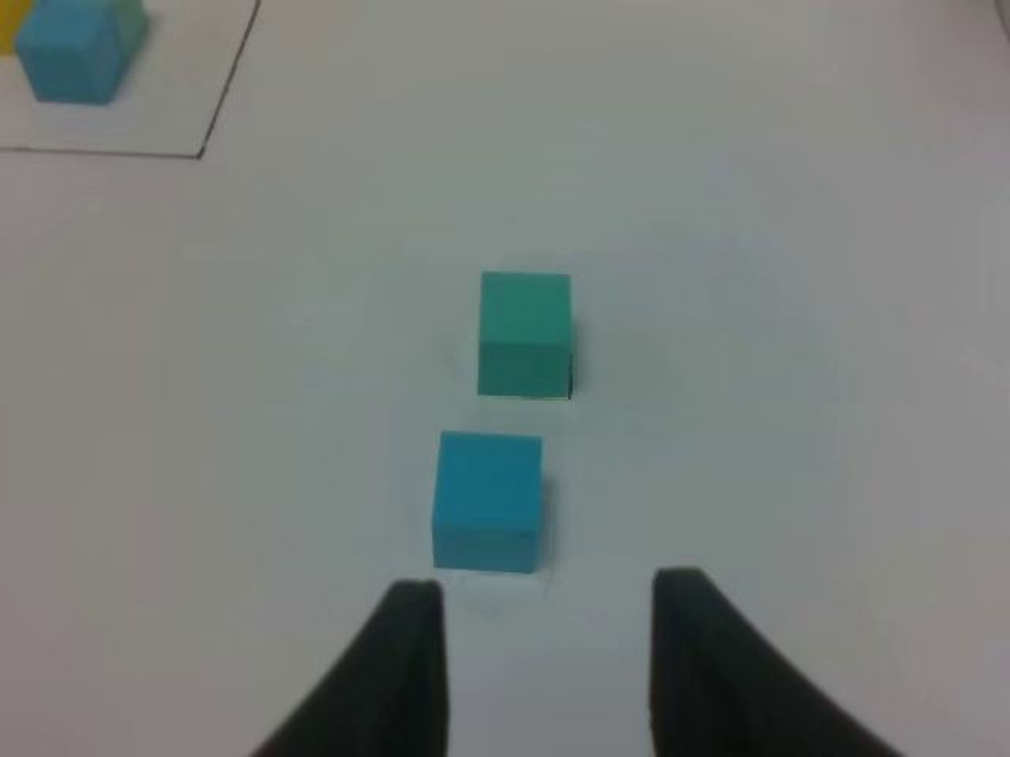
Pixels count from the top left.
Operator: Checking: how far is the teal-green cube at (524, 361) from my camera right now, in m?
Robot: About 0.421 metres.
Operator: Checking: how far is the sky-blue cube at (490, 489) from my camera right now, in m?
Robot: About 0.367 metres.
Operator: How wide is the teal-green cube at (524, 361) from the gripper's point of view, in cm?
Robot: About 4.0 centimetres.
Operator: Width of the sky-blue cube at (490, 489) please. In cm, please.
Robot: About 4.1 centimetres.
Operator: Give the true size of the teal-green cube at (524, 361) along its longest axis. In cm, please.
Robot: About 5.6 centimetres.
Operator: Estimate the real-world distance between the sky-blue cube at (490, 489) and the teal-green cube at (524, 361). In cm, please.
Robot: About 7.5 centimetres.
